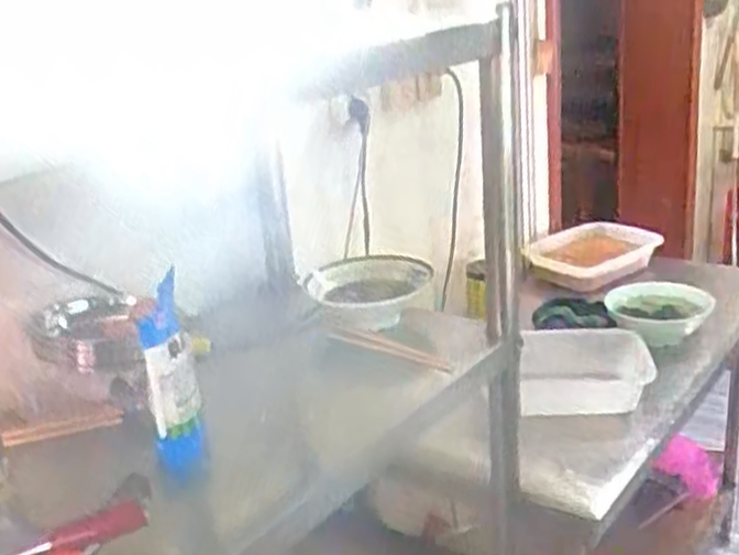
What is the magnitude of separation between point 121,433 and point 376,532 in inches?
24.11

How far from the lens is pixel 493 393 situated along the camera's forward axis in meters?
1.398

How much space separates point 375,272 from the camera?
1161mm

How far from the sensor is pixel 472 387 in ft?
4.649

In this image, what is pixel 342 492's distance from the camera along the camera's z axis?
4.601ft

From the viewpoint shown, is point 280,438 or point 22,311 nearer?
point 22,311

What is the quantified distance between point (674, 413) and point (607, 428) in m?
0.136

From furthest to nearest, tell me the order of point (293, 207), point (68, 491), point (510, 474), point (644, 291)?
point (644, 291) → point (510, 474) → point (293, 207) → point (68, 491)

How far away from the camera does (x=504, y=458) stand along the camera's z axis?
1397 mm

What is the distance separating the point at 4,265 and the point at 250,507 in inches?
23.32

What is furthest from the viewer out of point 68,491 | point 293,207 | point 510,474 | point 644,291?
point 644,291

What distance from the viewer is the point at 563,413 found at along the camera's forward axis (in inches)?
60.81

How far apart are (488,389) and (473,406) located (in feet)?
0.143

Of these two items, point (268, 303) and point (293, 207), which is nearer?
point (293, 207)

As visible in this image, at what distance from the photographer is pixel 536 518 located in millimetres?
1397

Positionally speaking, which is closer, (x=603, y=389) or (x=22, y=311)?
(x=22, y=311)

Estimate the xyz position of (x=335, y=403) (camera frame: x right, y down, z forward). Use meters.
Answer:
(-0.053, 0.198, 1.364)

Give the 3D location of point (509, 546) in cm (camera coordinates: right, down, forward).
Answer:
(24.2, 46.5, 149.4)

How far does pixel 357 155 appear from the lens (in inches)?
41.47

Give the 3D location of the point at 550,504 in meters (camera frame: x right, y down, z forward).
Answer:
(0.287, 0.360, 1.367)

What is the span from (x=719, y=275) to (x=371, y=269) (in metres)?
1.017

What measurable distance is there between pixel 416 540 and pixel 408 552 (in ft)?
0.080

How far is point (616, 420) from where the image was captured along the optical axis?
4.901ft
